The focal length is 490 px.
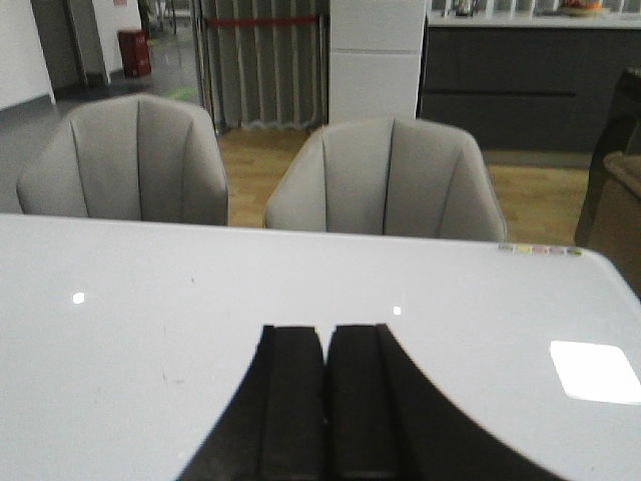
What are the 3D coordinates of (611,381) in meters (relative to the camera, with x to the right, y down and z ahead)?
(0.353, 0.183, 0.598)

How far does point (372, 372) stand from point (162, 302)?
68.7 cm

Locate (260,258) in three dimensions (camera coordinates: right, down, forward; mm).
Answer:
(-97, 50, 845)

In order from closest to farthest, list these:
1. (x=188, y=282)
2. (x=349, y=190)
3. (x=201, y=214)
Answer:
1. (x=188, y=282)
2. (x=349, y=190)
3. (x=201, y=214)

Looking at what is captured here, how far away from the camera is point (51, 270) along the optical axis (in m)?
0.813

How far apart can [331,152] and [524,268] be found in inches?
17.78

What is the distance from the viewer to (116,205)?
1244 mm

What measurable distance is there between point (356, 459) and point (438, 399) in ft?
0.056

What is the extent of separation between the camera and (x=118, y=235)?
0.914 metres

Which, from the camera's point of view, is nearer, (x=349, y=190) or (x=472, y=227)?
(x=472, y=227)

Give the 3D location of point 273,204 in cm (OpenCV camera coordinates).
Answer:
(-9.0, -5.0, 101.9)

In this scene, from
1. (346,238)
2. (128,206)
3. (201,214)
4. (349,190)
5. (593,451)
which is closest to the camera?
(593,451)

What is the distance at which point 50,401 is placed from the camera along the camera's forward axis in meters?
0.568

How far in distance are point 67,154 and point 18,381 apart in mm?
725

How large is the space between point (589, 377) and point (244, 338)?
0.432 metres

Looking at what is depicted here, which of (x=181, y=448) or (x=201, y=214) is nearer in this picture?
(x=181, y=448)

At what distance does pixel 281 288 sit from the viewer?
0.767 meters

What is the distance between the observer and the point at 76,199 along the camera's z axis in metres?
1.208

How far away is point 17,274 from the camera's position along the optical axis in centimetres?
80.1

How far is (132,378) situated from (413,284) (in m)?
0.423

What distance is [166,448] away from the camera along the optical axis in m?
0.511

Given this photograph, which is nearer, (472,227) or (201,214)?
(472,227)

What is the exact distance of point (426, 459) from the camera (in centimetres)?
6.8
